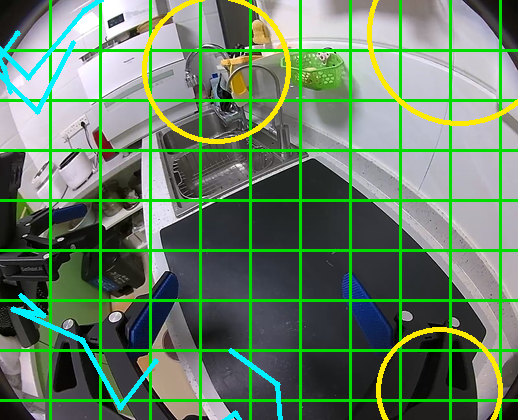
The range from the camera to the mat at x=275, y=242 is 370 millimetres.
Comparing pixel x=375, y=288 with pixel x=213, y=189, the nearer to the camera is pixel x=375, y=288.
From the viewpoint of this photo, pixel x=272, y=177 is 494 millimetres away.
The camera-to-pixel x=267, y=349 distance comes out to 248 millimetres.
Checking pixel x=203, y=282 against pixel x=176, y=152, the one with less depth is pixel x=203, y=282.
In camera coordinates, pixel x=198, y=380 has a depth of 221 millimetres.
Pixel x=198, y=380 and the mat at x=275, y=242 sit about 282 millimetres from each other.
